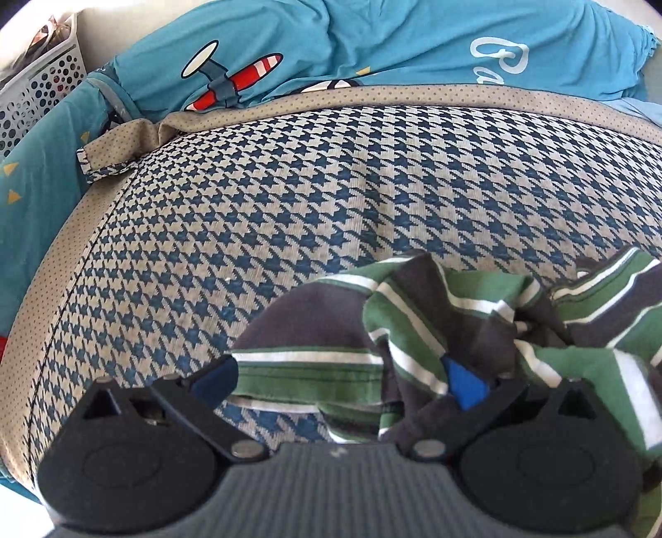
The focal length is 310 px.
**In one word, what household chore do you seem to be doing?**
Laundry

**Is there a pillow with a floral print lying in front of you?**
No, there is no floral pillow in view.

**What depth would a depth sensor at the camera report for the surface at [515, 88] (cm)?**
Roughly 27.2 centimetres.

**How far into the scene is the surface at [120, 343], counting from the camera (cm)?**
Roughly 20.8 centimetres.

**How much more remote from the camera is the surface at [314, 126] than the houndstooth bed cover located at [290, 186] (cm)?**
Roughly 4.0 centimetres.

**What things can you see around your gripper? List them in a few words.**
Striped garment, houndstooth cover, blue printed fabric, white basket

